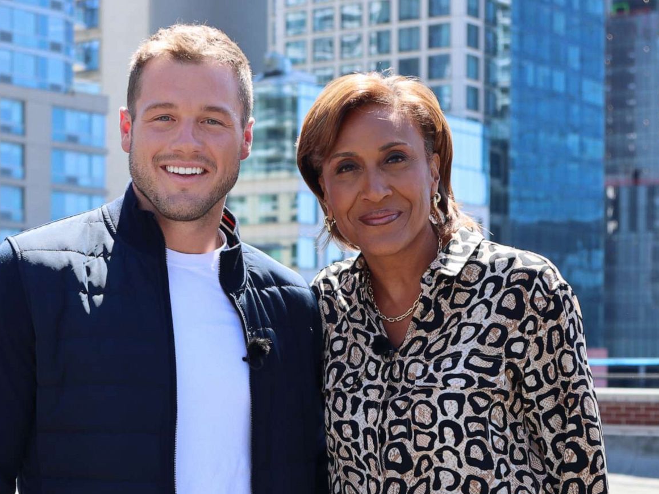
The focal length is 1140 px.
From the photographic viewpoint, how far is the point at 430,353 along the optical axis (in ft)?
10.1

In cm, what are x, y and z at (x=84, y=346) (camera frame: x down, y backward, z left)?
(25, -285, 61)

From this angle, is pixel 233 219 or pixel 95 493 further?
pixel 233 219

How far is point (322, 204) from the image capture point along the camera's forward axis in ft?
11.6

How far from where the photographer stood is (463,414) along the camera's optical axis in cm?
298

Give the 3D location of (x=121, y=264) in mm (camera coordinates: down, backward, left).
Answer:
(46, -2998, 547)

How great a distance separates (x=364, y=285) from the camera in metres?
3.33

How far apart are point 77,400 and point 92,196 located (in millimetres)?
73918

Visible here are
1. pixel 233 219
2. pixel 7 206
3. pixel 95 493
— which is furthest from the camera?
pixel 7 206

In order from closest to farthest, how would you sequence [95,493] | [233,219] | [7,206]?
[95,493]
[233,219]
[7,206]

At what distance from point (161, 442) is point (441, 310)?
2.73 feet

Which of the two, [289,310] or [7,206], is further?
[7,206]

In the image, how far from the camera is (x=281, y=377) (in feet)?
10.3

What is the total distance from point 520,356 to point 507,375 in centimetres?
7

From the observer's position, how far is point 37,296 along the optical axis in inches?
111

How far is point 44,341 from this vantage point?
2.82 metres

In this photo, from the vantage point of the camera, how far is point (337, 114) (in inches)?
124

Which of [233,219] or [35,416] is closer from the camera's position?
[35,416]

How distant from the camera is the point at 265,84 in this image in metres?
62.1

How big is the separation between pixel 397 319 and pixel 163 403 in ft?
2.37

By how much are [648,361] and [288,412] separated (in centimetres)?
1098

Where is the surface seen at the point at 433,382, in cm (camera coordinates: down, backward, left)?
(36, -302, -27)

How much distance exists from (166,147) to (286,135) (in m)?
60.8
